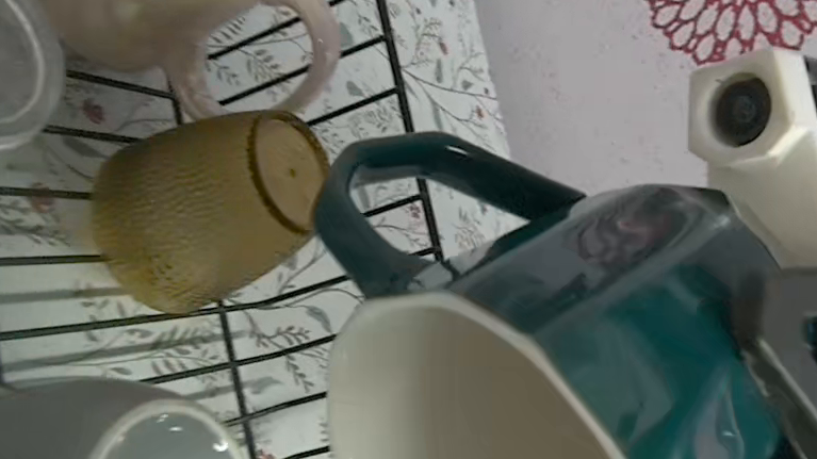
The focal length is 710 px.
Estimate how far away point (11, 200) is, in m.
0.28
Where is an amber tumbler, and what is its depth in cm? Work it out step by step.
Location: (202, 198)
Endpoints: (104, 257), (322, 148)
Apparent size = √((322 − 104)² + (257 − 148)²) = 244 px
Actual size ≈ 10.0 cm
Distance = focal length × actual size / apparent size = 710 × 10.0 / 244 = 29.1 cm
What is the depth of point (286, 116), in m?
0.30
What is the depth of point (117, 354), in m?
0.31
